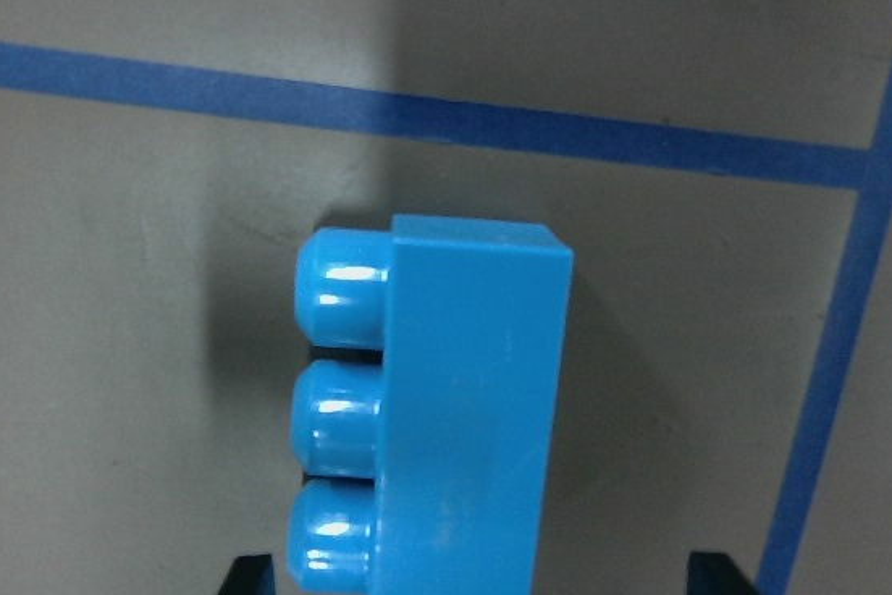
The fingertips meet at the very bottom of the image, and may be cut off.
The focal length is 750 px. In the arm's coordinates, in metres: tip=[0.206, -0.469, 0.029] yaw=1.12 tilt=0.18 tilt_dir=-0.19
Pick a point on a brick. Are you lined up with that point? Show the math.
Brick: at (446, 451)
Where the gripper would land: (483, 559)
Offset right in the picture ≈ -0.008 m
Offset up in the picture ≈ 0.026 m
Picture right, in the arm's axes = (cos(yaw), sin(yaw)) = (cos(1.12), sin(1.12)) = (0.436, 0.900)
Picture up, in the arm's axes = (-sin(yaw), cos(yaw)) = (-0.900, 0.436)
Move = offset right · picture right + offset up · picture up = -0.008 · (0.436, 0.900) + 0.026 · (-0.900, 0.436) = (-0.027, 0.004) m
Target = tip + move = (0.206, -0.469) + (-0.027, 0.004) = (0.179, -0.465) m
Distance to move = √((-0.027)² + 0.004²) = 0.027 m
Lined up (within 0.02 m)? 0.027 ≥ 0.02, so no
